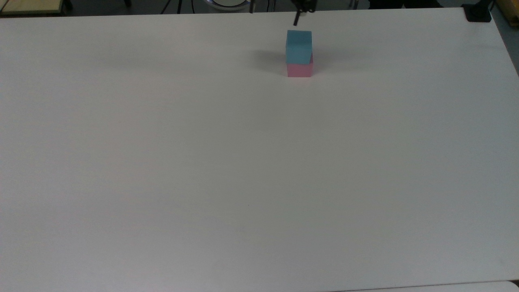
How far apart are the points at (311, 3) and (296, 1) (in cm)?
2.9
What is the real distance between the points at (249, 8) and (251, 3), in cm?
1.5
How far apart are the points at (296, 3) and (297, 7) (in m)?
0.013
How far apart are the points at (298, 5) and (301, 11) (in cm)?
1.6
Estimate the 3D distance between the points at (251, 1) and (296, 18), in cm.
9.3
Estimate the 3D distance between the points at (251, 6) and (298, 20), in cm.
9.7
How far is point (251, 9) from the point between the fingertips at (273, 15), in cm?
4.5
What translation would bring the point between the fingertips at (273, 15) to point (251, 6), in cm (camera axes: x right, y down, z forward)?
-4.3, -1.2, -1.5
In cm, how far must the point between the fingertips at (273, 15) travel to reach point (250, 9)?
4.8
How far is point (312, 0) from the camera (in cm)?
66.3
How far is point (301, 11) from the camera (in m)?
0.691
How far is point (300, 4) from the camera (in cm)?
67.7
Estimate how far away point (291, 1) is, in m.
0.669
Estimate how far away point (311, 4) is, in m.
0.671
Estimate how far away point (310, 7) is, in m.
0.675
